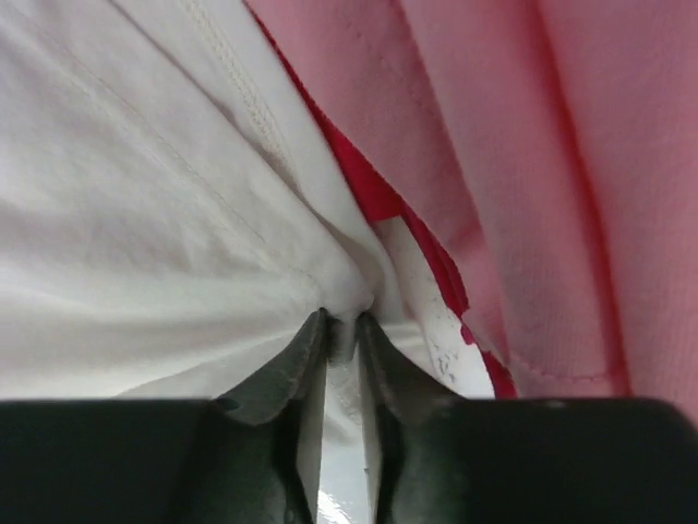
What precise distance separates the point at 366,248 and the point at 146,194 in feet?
0.227

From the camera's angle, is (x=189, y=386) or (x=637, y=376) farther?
(x=189, y=386)

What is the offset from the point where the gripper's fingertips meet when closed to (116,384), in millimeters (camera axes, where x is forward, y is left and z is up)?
(18, 89, -27)

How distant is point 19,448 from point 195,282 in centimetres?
10.9

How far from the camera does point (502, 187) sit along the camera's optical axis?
0.183ft

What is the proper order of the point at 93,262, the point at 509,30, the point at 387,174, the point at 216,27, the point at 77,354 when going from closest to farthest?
the point at 509,30 → the point at 387,174 → the point at 216,27 → the point at 93,262 → the point at 77,354

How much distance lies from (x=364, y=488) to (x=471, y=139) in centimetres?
18.0

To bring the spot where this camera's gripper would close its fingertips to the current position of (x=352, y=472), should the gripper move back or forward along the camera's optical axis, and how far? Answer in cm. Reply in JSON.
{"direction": "forward", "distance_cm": 3.8}

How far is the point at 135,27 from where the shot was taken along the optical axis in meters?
0.111

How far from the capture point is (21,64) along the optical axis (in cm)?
11.7

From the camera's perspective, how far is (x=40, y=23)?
114 mm

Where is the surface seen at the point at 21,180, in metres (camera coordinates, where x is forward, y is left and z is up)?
(0.127, 0.098, 0.025)

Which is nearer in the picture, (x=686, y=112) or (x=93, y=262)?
(x=686, y=112)

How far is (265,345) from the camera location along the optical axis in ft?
0.508

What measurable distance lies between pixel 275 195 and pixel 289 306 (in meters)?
0.038

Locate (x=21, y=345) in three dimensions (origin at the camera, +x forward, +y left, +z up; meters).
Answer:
(0.158, 0.122, -0.031)

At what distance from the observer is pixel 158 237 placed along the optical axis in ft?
0.435

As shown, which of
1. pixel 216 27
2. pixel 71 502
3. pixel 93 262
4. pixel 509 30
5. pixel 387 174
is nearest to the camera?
pixel 71 502

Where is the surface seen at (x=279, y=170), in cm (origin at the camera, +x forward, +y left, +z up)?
(12.5, 2.0, 2.7)

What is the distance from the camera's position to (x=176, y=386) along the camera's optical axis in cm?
16.8

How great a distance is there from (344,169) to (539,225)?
0.073 meters

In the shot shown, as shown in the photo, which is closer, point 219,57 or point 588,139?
point 588,139

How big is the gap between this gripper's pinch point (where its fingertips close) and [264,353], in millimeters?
32

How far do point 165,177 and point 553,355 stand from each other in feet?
0.374

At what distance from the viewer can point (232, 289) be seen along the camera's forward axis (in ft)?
0.459

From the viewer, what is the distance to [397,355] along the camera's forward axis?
0.342 ft

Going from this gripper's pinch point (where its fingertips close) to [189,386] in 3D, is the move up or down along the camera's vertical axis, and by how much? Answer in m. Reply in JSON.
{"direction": "down", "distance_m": 0.028}
